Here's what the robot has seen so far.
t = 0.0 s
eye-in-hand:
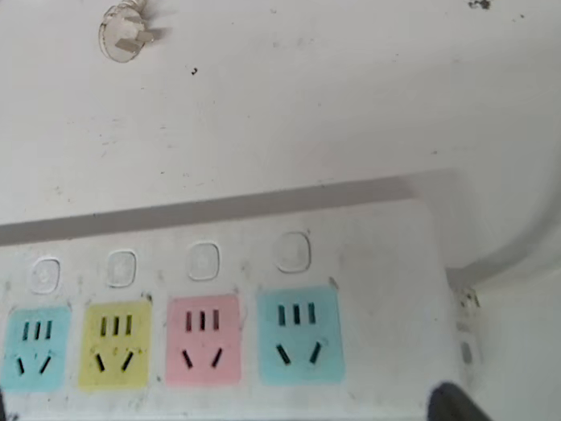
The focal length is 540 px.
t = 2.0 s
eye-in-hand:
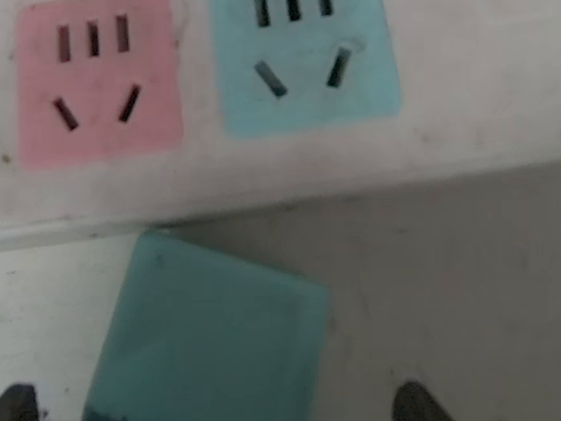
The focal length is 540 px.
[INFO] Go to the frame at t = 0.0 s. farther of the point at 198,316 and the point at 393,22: The point at 393,22
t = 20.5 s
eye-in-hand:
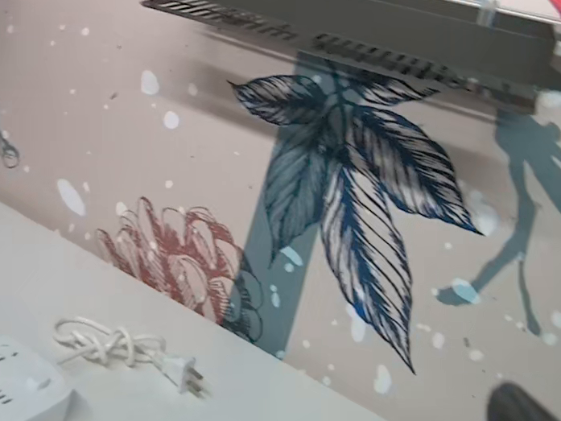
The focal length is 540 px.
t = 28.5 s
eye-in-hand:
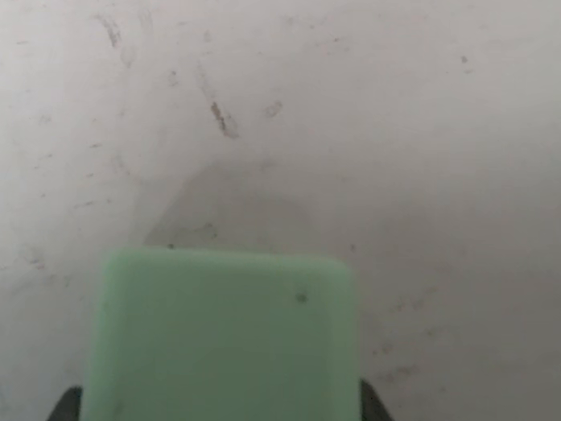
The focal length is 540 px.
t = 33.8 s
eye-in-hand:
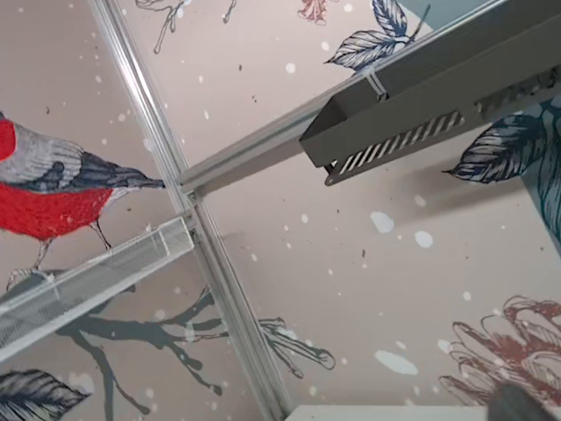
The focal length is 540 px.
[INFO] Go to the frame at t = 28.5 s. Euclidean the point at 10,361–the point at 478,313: 8.9 cm
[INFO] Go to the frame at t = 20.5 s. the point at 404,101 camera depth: 63.9 cm
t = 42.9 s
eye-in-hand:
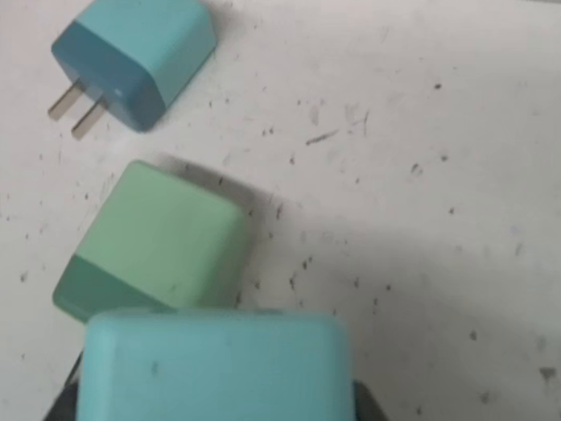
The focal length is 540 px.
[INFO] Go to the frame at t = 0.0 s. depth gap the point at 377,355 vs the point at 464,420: 14.0 cm
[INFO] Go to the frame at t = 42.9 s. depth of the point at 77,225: 18.4 cm
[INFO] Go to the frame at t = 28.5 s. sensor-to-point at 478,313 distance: 11.3 cm
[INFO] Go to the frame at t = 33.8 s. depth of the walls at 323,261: 91.0 cm
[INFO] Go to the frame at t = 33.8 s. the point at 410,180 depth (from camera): 76.8 cm
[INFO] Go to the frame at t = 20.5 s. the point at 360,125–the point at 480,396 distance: 29.6 cm
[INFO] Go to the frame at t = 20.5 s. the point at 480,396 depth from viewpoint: 65.2 cm
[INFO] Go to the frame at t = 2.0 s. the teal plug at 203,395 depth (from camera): 10.8 cm
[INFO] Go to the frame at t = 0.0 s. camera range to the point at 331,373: 23.4 cm
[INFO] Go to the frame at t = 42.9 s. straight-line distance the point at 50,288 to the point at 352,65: 12.6 cm
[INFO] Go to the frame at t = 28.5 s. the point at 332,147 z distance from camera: 11.4 cm
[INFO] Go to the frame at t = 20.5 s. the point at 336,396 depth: 65.1 cm
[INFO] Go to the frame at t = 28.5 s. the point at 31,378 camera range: 10.5 cm
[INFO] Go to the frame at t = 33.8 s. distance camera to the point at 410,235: 79.8 cm
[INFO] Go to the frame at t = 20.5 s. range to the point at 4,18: 79.4 cm
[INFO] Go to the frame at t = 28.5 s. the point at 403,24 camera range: 11.8 cm
